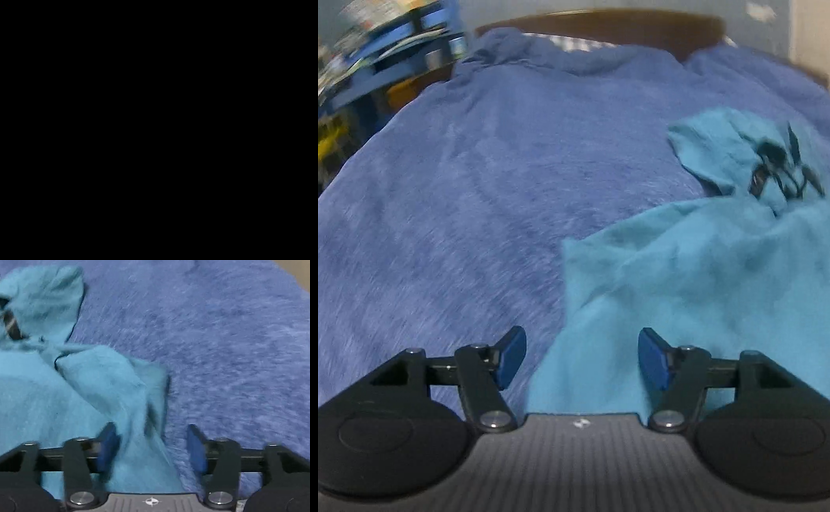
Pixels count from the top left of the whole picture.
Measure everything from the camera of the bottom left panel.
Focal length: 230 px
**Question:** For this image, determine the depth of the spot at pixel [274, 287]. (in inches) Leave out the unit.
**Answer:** 16.3

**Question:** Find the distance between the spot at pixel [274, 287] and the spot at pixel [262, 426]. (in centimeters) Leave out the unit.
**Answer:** 34.7

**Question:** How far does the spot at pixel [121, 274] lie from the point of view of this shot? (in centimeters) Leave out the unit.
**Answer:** 54.3

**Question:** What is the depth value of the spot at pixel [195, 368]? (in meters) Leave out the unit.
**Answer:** 0.283

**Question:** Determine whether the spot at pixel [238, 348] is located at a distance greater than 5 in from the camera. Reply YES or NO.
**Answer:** YES.

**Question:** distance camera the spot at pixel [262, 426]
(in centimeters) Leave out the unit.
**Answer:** 20.8

